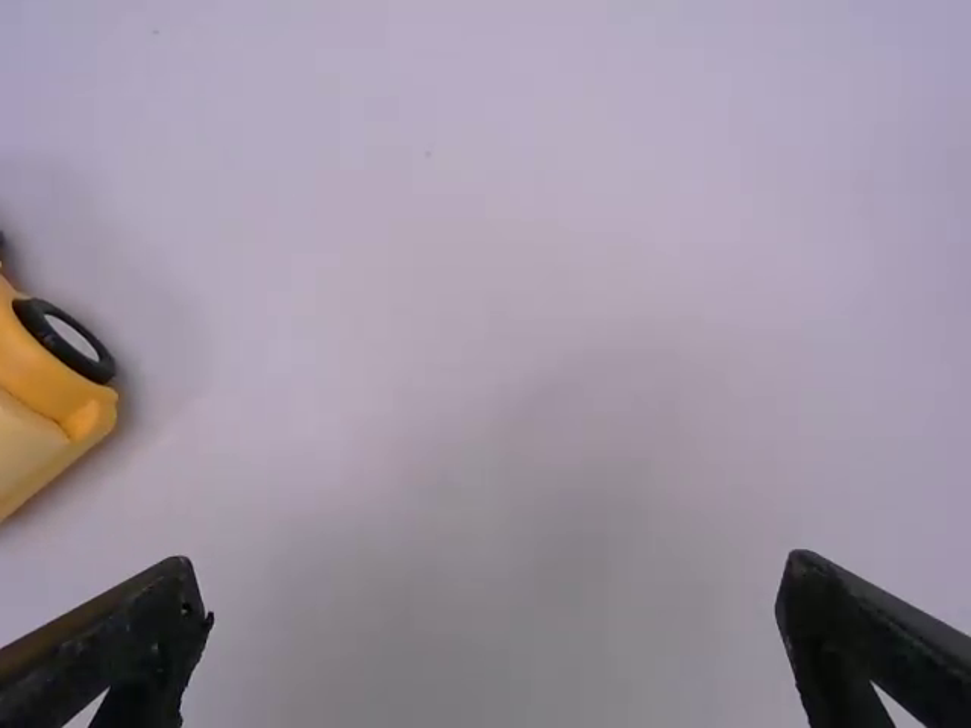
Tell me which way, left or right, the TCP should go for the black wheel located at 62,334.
Left.
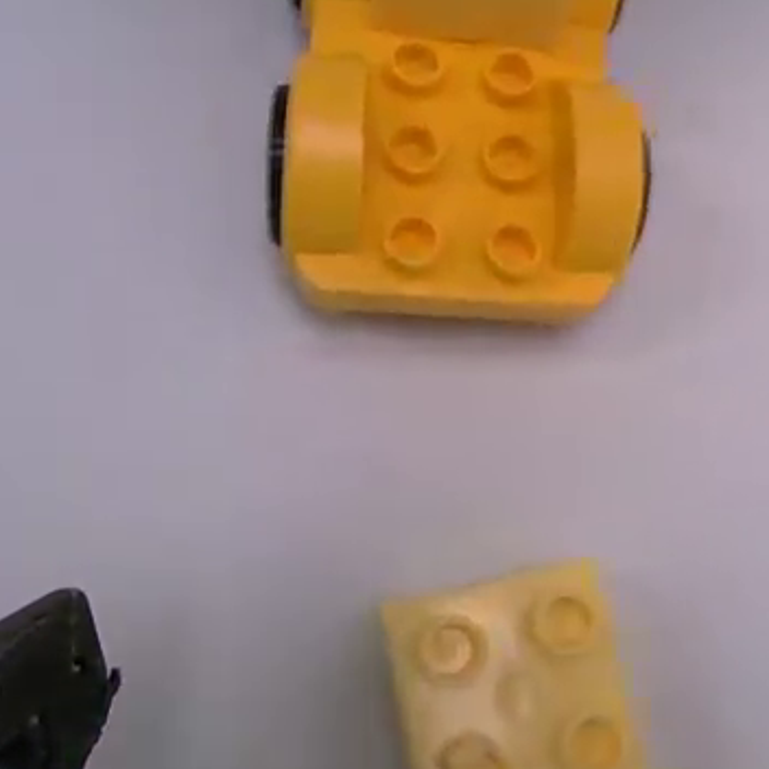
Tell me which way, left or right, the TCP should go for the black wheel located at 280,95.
Left.
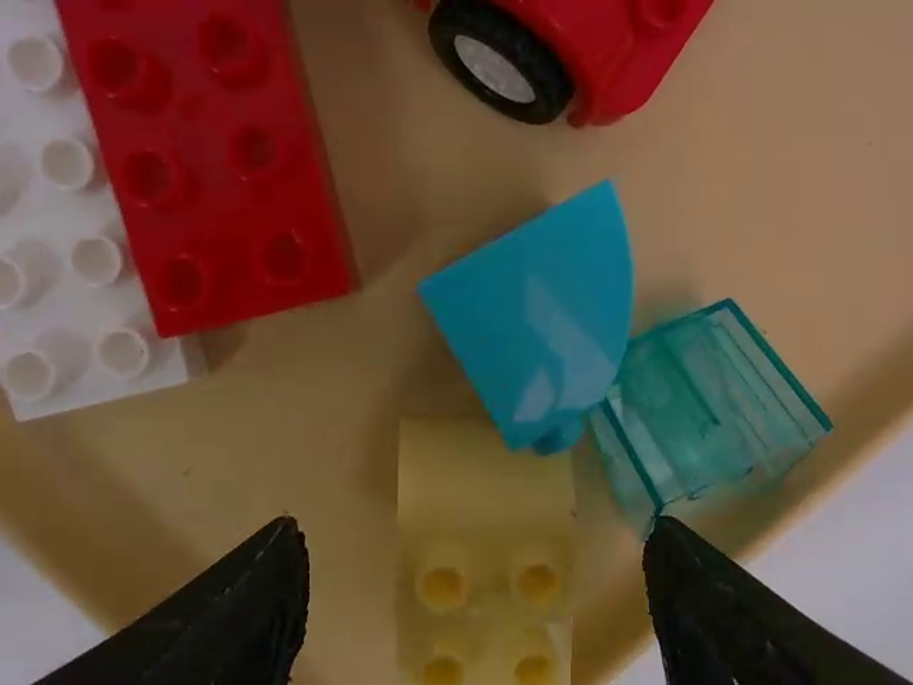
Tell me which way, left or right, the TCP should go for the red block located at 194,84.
Left.
